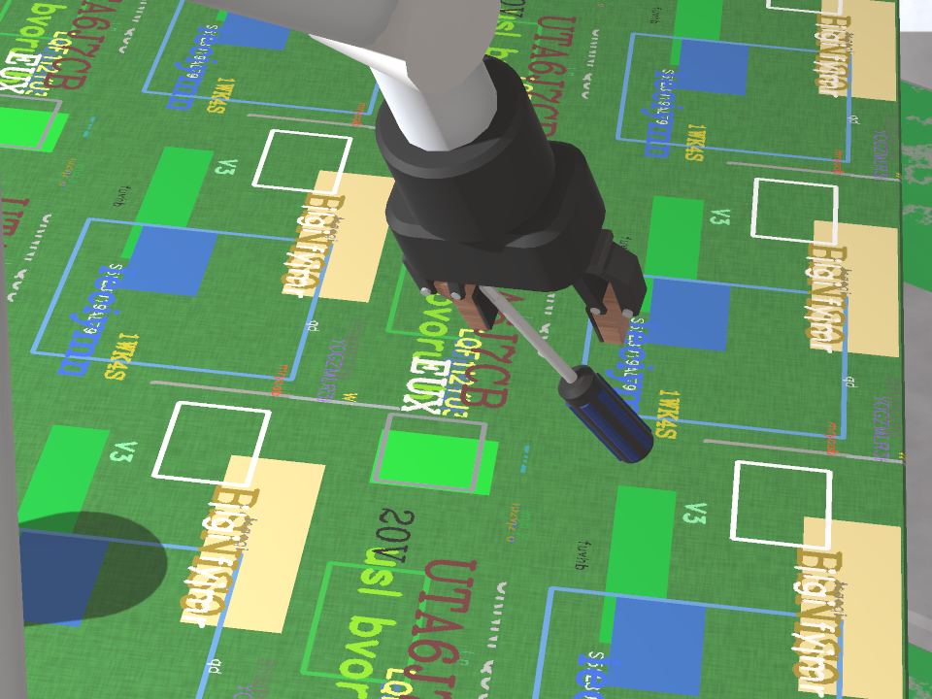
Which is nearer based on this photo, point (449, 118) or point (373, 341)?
point (449, 118)

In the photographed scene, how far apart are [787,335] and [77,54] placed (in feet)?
1.790

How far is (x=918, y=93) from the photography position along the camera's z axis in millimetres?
3871

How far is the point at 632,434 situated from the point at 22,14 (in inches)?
31.28

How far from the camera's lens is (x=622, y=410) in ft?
4.618

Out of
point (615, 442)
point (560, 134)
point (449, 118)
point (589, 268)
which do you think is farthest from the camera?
point (560, 134)

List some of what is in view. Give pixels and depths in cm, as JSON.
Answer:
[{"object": "screwdriver", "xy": [587, 394], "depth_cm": 139.0}]

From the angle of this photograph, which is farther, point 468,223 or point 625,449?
point 625,449

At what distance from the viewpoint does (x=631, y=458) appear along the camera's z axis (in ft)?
4.666

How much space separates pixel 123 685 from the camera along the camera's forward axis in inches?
58.14

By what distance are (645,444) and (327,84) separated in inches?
25.19

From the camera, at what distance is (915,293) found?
8.538 ft

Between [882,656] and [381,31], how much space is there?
20.79 inches

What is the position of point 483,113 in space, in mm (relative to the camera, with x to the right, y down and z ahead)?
(7, -96, 1215)

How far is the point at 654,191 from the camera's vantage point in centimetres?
190.0

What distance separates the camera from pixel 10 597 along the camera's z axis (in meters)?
1.118

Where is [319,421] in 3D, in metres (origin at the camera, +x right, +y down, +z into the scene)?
(-0.081, 0.040, 1.672)

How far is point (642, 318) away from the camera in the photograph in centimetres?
177.6
